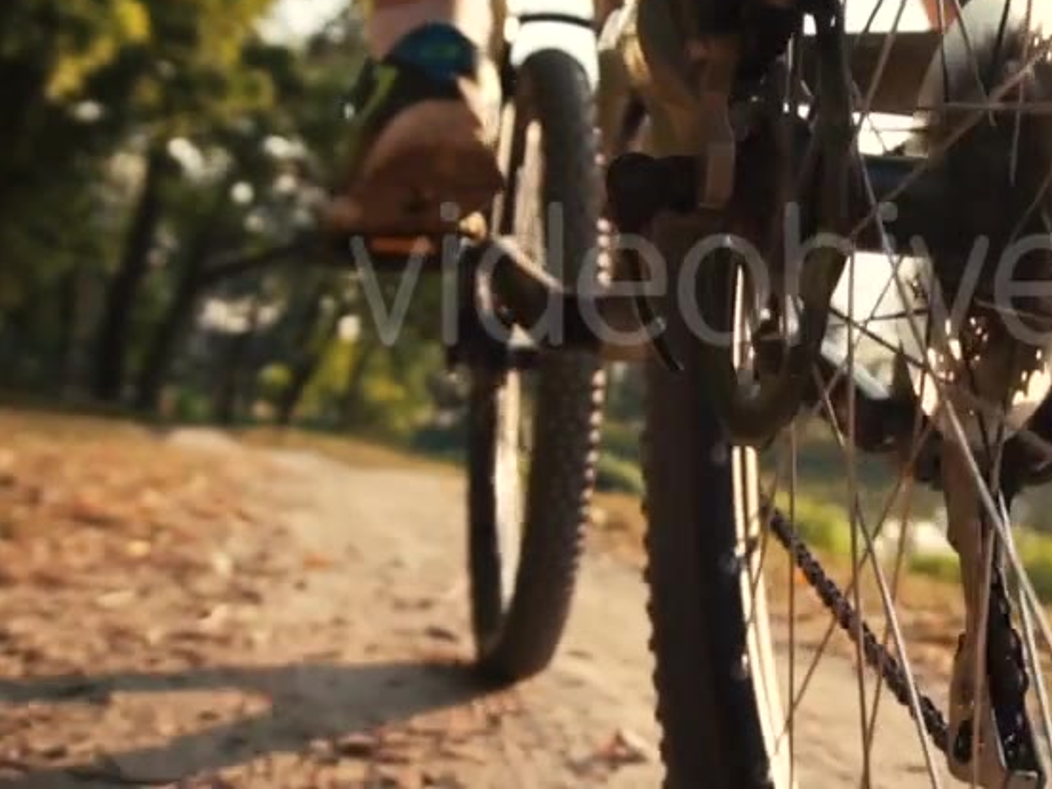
The bicycle tire located at <553, 404> has a depth from the camera of 8.8 ft.
The real-world length of the bicycle tire located at <553, 404> comes to approximately 2.2 ft.
